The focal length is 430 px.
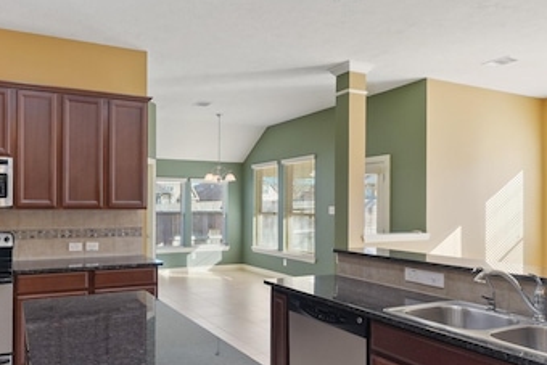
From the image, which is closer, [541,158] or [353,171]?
[353,171]

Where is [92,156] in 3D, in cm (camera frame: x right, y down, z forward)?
(-166, -24, 369)

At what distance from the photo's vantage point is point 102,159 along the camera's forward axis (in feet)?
12.3

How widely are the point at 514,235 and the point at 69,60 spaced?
6383 mm

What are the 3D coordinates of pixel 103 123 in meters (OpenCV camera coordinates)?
(-1.57, -0.55, 3.76)

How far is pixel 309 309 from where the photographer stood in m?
2.61

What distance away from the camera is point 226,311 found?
5652 millimetres

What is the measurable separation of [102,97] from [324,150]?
178 inches

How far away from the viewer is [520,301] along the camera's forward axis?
2.32m

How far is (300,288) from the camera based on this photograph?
277 centimetres

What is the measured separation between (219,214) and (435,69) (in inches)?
209

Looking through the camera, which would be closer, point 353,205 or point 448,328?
point 448,328

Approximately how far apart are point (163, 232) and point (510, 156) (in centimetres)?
607

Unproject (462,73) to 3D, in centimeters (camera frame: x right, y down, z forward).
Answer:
(216, -128, 583)

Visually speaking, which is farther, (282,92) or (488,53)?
(282,92)

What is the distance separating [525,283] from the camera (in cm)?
229

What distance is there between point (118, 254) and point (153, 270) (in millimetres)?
610

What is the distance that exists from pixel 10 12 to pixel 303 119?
18.1 feet

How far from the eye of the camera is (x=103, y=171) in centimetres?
374

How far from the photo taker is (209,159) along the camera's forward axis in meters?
9.35

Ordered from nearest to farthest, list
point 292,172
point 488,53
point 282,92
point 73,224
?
point 73,224 → point 488,53 → point 282,92 → point 292,172

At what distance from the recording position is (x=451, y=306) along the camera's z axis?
8.09ft

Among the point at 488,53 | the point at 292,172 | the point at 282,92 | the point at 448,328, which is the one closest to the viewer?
the point at 448,328
